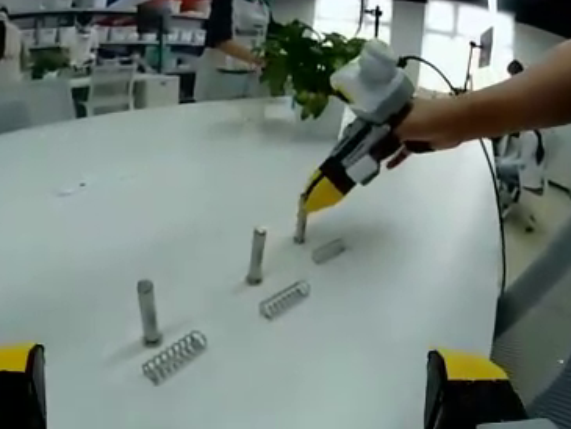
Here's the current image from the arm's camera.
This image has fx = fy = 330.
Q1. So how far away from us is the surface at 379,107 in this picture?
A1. The surface at 379,107 sits about 0.31m away.

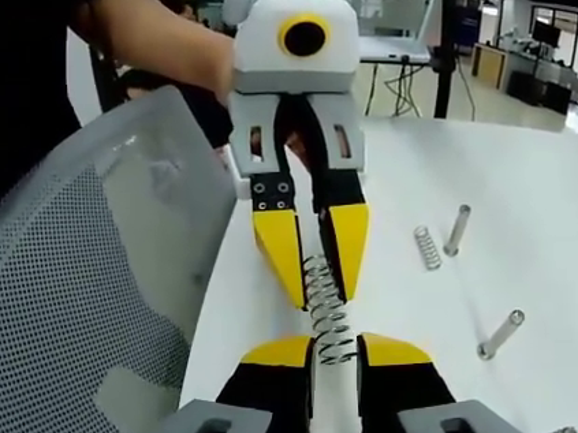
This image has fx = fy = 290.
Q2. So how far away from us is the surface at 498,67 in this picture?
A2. The surface at 498,67 sits about 3.41m away.

